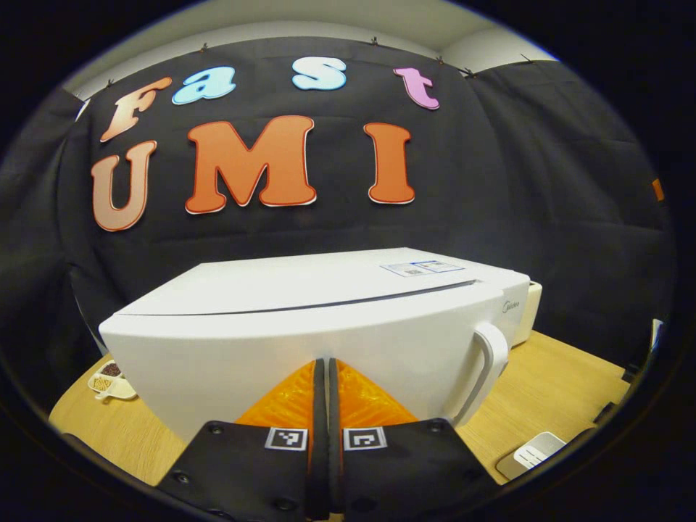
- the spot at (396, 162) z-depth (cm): 67
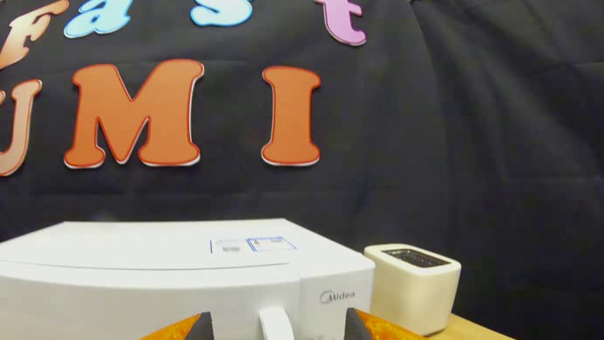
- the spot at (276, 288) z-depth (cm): 19
